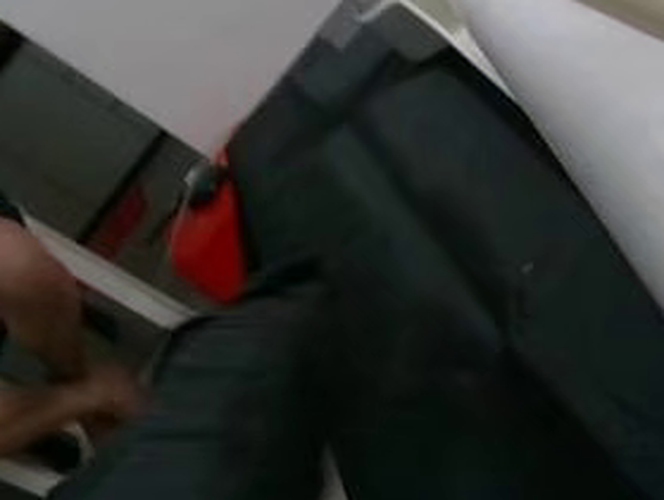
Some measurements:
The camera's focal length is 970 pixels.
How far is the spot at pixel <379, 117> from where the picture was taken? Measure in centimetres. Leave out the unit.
45.3
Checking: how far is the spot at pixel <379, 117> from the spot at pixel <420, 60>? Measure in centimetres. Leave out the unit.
3.4
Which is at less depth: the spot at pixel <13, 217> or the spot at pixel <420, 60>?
spot at pixel <420, 60>
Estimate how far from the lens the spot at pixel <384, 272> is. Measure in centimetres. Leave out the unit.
34.1
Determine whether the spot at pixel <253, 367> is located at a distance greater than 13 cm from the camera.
no
